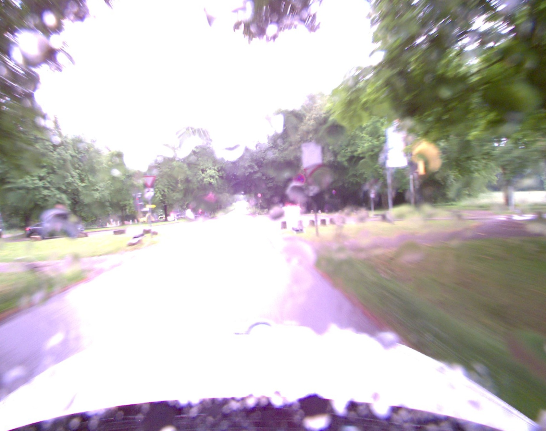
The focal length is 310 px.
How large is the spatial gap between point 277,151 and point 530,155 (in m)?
32.7

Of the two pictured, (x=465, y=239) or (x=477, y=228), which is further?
(x=477, y=228)

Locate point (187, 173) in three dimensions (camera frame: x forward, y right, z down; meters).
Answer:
(49.35, -14.04, -6.77)

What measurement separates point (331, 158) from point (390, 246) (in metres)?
35.9

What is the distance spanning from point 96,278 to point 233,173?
46.1 meters

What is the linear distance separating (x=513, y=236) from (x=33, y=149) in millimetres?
13807

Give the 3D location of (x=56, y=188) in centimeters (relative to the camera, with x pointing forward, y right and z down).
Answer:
(3561, -2639, -326)

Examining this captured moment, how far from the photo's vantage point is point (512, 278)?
652 cm

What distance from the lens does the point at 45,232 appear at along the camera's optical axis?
26671 millimetres

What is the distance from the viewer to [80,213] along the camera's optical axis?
3954cm

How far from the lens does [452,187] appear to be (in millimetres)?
50292

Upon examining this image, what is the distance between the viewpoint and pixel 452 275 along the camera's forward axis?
7.30 metres

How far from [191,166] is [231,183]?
24.2 feet

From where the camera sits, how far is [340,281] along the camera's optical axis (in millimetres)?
6282

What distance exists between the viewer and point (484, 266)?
24.6 feet

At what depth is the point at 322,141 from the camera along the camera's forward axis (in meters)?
46.8

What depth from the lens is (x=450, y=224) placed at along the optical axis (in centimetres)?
1622

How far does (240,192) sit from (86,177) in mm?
26654

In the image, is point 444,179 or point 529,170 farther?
point 444,179

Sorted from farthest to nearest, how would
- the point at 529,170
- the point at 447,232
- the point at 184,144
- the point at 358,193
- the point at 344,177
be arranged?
the point at 358,193 > the point at 184,144 > the point at 344,177 > the point at 529,170 > the point at 447,232

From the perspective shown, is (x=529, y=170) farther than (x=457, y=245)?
Yes

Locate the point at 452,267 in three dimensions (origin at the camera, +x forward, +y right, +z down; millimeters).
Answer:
(7777, 4060, 1167)

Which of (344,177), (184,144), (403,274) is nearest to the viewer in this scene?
(403,274)
